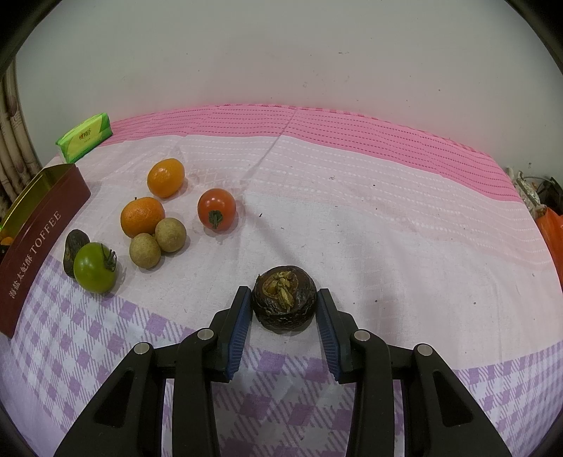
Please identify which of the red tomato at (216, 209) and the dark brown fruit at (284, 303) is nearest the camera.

The dark brown fruit

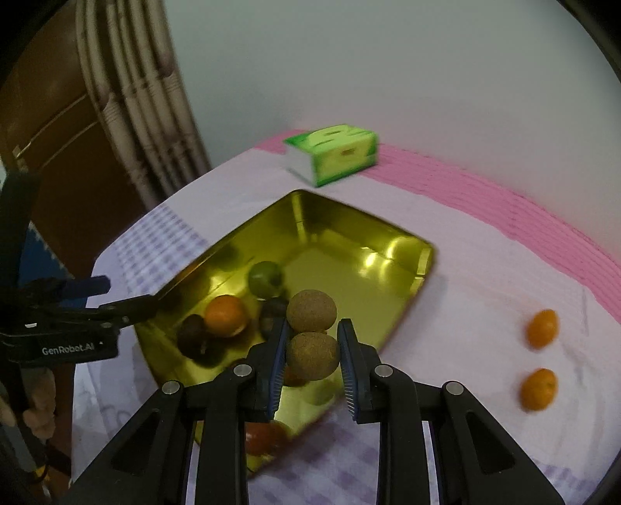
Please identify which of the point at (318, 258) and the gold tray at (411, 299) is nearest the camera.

The gold tray at (411, 299)

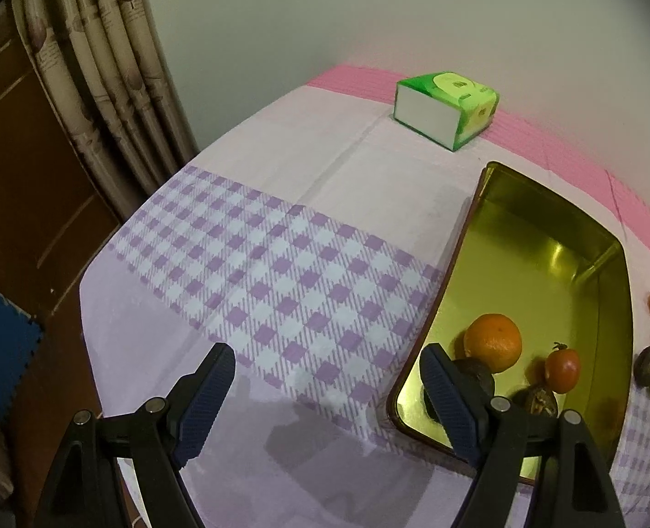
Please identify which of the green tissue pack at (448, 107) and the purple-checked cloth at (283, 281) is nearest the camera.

The purple-checked cloth

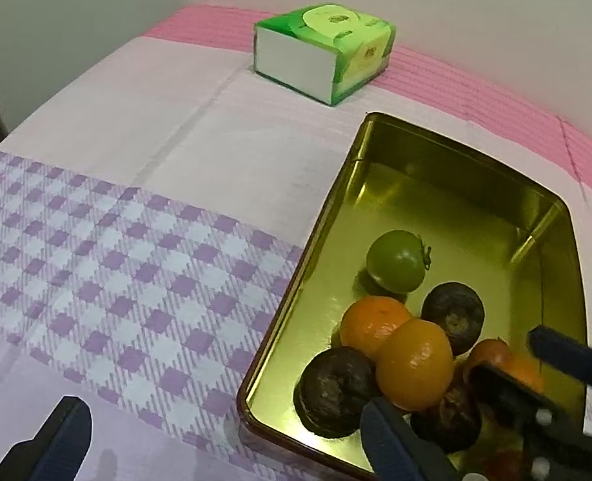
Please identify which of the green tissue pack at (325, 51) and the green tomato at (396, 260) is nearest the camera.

The green tomato

